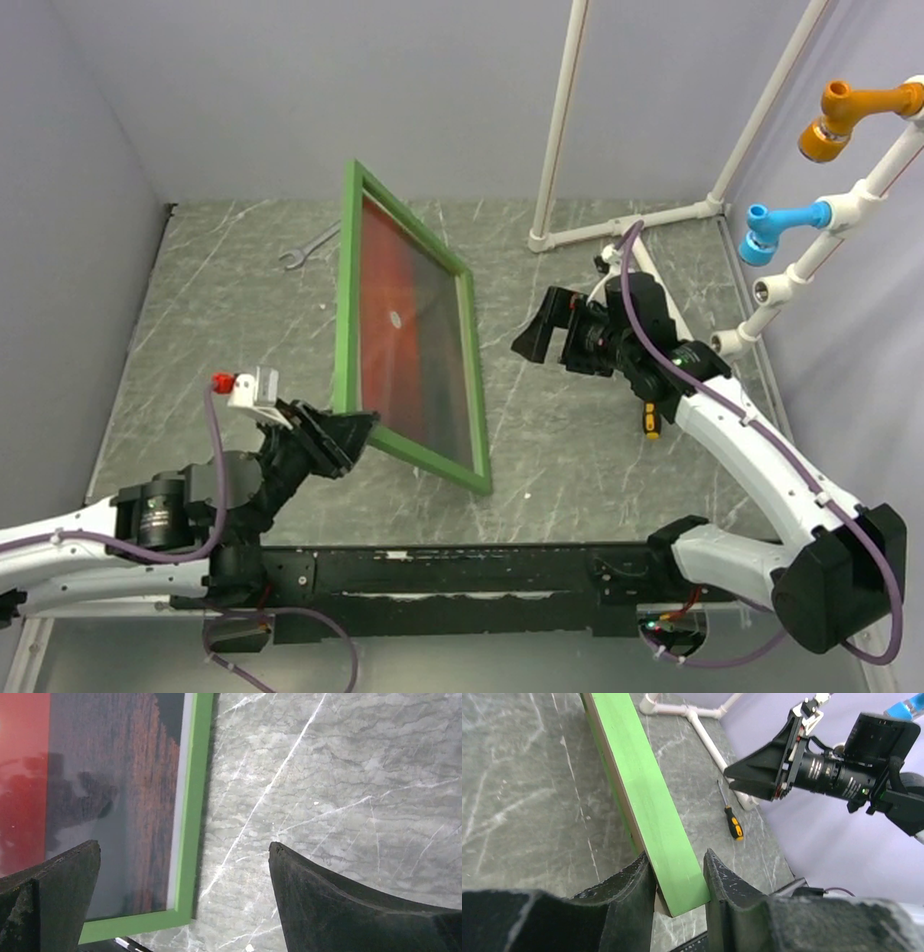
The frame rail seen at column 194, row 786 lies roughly 19.0 cm from the fingertips.
